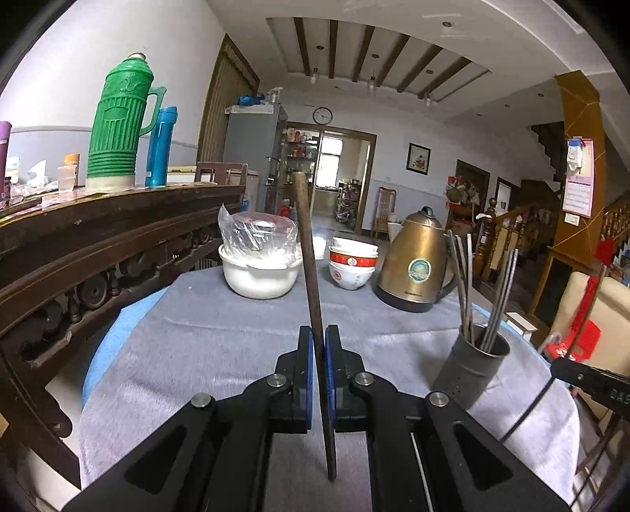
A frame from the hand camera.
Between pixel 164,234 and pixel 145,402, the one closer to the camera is pixel 145,402.
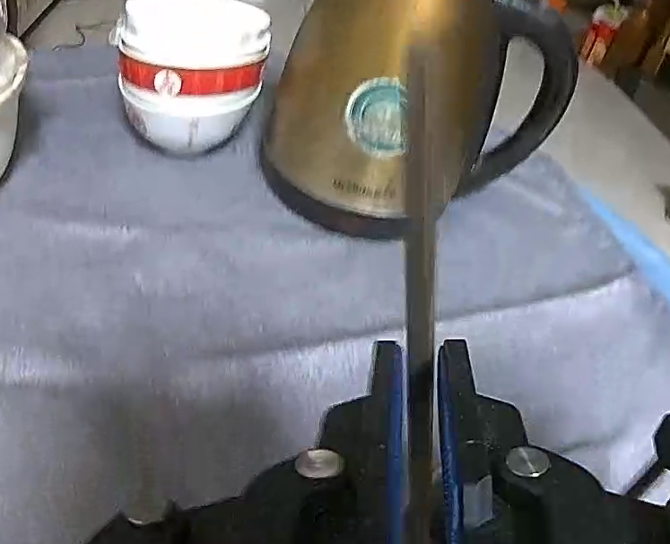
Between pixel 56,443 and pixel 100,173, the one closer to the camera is pixel 56,443.
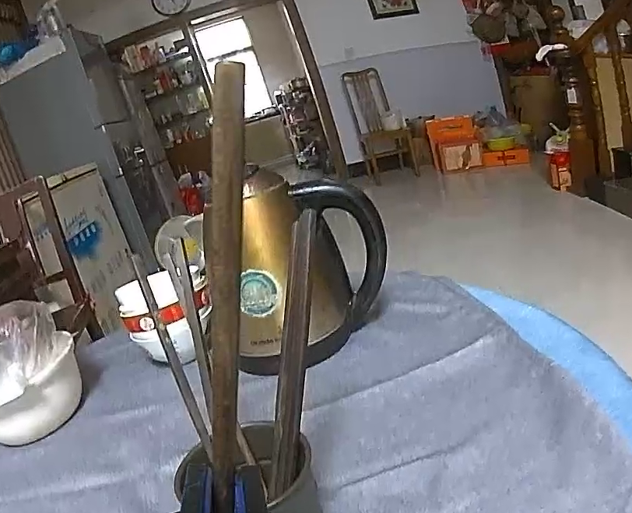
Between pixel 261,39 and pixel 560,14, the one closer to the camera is pixel 560,14.
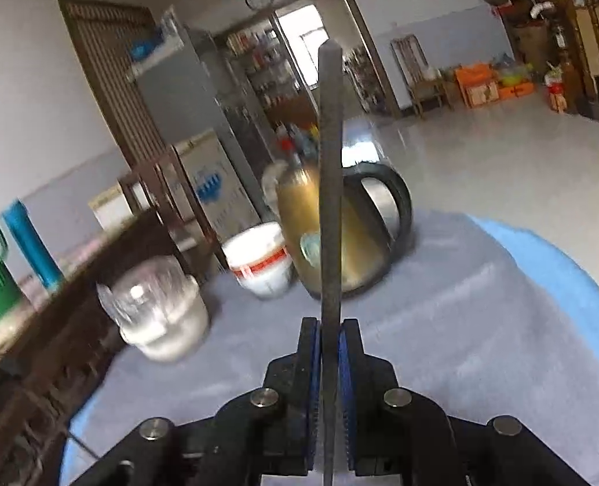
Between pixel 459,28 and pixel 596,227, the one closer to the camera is pixel 596,227.
